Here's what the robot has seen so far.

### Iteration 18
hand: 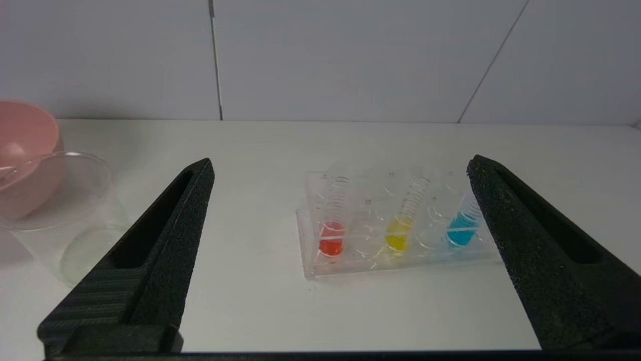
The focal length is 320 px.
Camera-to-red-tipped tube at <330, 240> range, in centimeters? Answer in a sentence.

The camera is 33.2 centimetres from the red-tipped tube at <330, 240>.

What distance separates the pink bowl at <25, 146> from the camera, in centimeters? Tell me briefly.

36.2 centimetres or so.

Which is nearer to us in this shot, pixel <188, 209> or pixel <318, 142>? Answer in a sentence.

Pixel <188, 209> is in front.


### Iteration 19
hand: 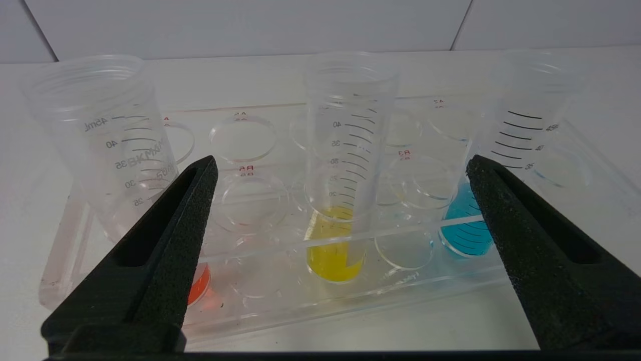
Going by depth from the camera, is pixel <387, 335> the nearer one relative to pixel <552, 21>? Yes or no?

Yes

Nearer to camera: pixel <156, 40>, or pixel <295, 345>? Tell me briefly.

pixel <295, 345>

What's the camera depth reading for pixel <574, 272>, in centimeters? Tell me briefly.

Maybe 7.1 centimetres.


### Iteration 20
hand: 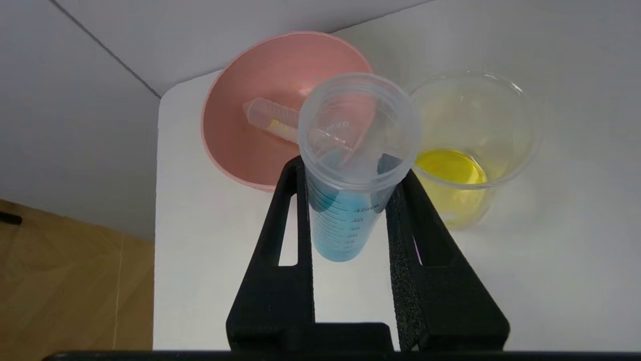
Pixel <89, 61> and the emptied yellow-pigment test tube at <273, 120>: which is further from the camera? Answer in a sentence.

That's pixel <89, 61>.

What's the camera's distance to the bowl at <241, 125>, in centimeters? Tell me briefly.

Close to 31.2 centimetres.

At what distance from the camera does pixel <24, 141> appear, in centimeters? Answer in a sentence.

The depth is 44.2 centimetres.

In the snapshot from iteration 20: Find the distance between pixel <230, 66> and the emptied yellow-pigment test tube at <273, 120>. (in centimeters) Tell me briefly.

roughly 6.1 centimetres

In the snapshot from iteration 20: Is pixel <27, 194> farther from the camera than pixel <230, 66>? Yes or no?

Yes

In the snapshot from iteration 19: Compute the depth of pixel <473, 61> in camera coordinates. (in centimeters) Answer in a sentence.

It's about 35.7 centimetres away.

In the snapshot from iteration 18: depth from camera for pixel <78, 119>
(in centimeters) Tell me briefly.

About 44.2 centimetres.

